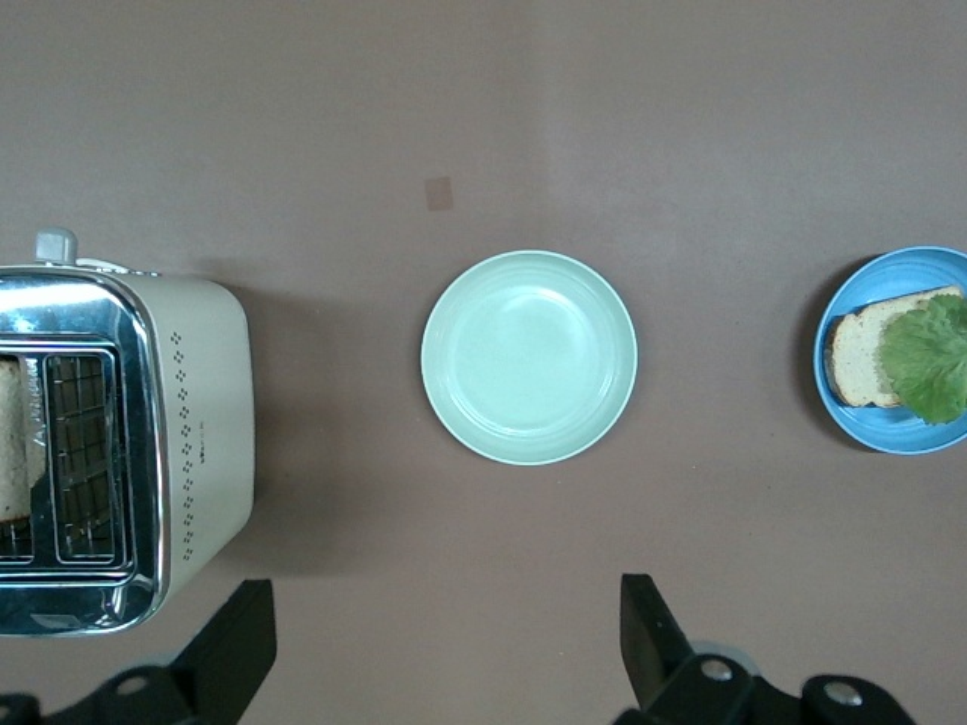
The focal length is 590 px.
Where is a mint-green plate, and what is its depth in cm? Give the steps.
Position in the image: (529, 361)
Opposite edges: (422, 357), (636, 357)
Span in the image = 636 - 422 = 214 px
Real span ≈ 19.9 cm
Distance = focal length * real span / span in the image = 590 * 19.9 / 214 = 54.9 cm
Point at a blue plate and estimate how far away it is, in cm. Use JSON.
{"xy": [908, 271], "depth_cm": 55.5}
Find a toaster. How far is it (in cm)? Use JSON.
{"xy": [129, 411], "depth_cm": 37.5}
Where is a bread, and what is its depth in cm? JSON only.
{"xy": [854, 373], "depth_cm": 55.4}
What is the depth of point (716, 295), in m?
0.561
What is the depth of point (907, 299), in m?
0.552
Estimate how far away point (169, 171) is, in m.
0.534
